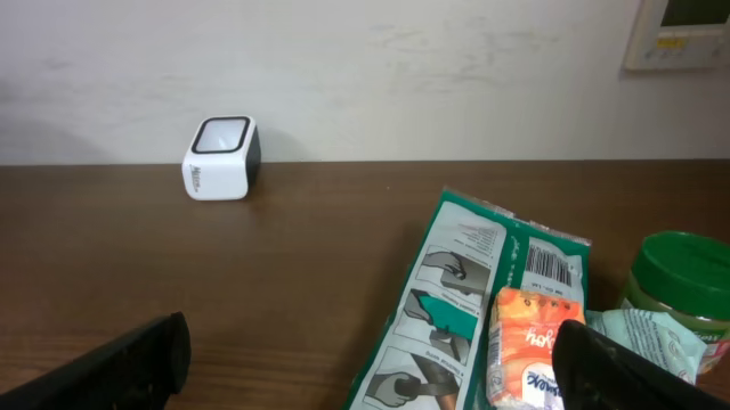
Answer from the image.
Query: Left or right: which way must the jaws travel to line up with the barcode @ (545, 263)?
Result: I'd say right.
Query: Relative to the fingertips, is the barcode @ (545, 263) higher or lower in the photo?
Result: The barcode @ (545, 263) is higher in the photo.
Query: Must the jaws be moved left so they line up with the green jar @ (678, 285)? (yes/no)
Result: no
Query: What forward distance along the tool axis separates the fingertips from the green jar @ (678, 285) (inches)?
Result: About 5 inches.
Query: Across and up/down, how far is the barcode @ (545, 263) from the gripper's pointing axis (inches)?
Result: Aligning the claw with the barcode @ (545, 263) in gripper coordinates takes 6 inches to the right and 4 inches down.
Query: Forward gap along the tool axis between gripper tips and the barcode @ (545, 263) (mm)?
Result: About 184 millimetres along the axis.
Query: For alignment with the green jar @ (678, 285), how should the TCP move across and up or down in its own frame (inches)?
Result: Move the gripper 8 inches to the right and 3 inches down.
